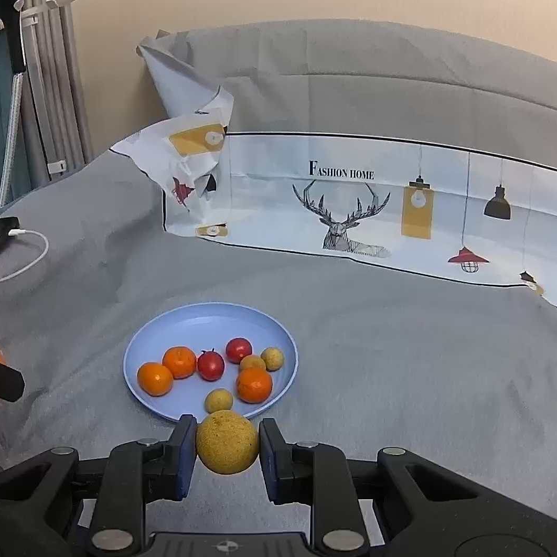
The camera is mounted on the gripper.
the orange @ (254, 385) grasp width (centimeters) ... 4
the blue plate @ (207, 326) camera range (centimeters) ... 50
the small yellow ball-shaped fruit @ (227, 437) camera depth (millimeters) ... 125
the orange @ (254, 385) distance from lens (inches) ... 16
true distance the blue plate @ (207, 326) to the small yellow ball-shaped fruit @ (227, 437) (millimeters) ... 382
